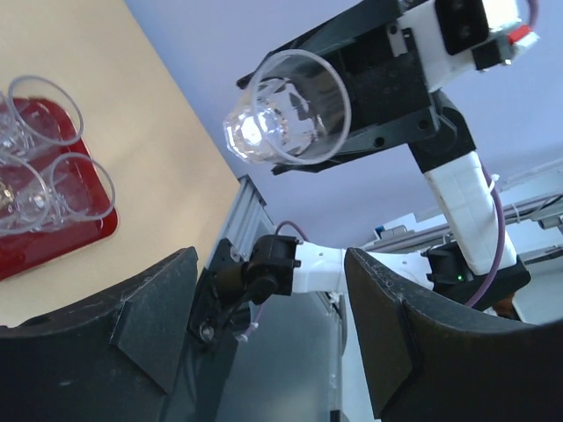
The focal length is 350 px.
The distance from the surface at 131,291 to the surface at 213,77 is 65.4 cm.
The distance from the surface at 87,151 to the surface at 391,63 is 34.0 cm.
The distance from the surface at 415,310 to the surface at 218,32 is 66.8 cm.
